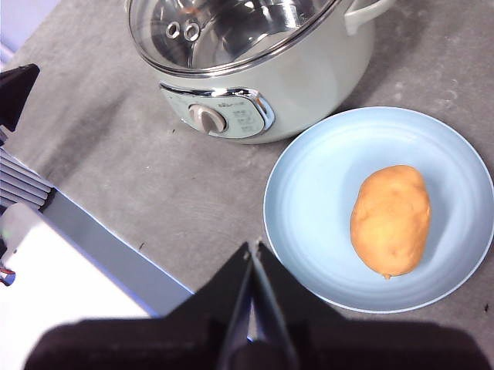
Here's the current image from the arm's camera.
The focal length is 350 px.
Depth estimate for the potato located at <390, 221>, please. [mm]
Roughly 273 millimetres
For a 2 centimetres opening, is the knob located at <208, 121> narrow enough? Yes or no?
No
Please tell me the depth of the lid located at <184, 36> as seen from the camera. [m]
Roughly 0.388 metres
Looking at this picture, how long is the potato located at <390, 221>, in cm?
Roughly 9.2 centimetres
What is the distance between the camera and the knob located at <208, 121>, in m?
Roughly 0.343 metres
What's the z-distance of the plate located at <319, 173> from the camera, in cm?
Roughly 37.1 centimetres
